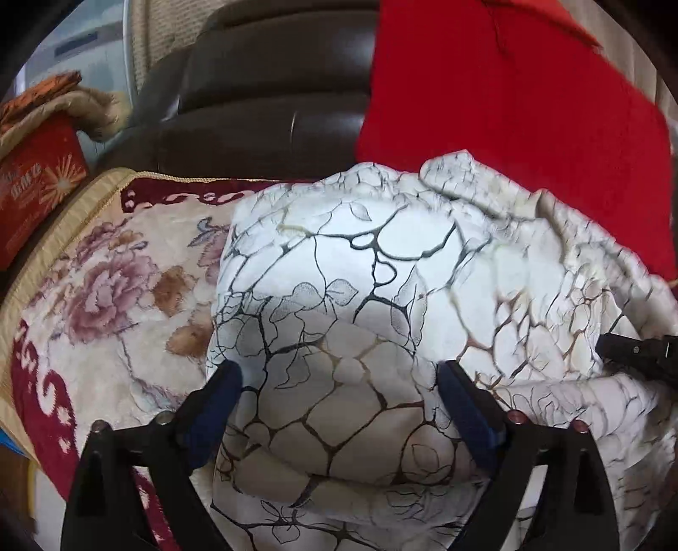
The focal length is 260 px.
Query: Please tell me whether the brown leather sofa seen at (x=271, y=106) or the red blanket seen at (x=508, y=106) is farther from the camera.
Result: My answer is the brown leather sofa.
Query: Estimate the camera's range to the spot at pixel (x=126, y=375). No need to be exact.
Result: The spot at pixel (x=126, y=375) sits about 142 mm away.
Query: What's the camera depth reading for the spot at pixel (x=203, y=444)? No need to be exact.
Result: It's 66 mm away.
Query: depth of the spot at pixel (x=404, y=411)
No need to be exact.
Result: 96 mm from the camera.
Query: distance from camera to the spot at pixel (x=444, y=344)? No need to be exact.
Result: It's about 137 mm away.
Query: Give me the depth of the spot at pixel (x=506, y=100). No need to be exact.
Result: It's 279 mm away.
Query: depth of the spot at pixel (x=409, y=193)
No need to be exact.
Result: The depth is 213 mm.
